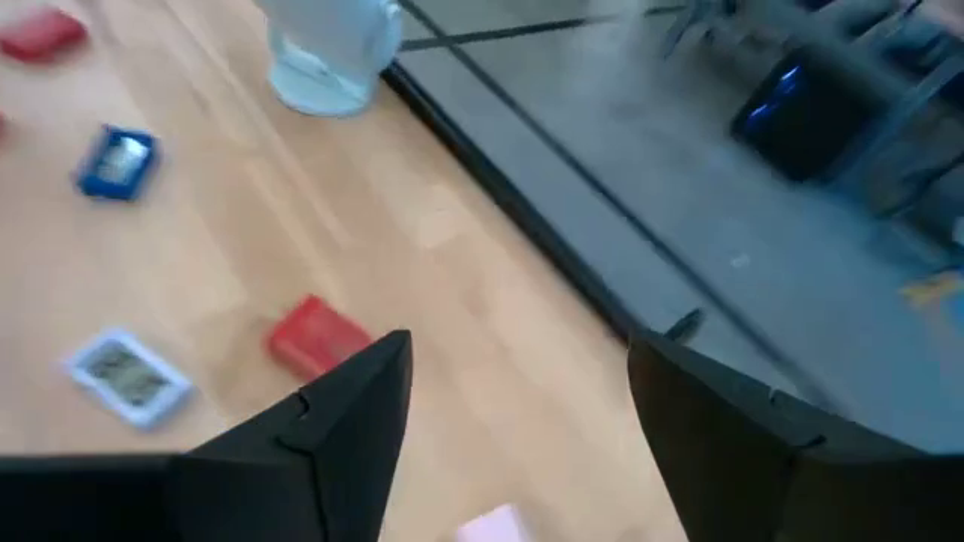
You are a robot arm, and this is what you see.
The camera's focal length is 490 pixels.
Measuring sideways from the red block @ [317, 337], which edge of the frame, left or right, could a ruler reach in the shortest distance? -> left
An instruction says 'move ___ from the red block @ [317, 337] to reach the small white charger block @ [139, 386]' in the camera's view. Which word would make it wrong, left or right? -> right
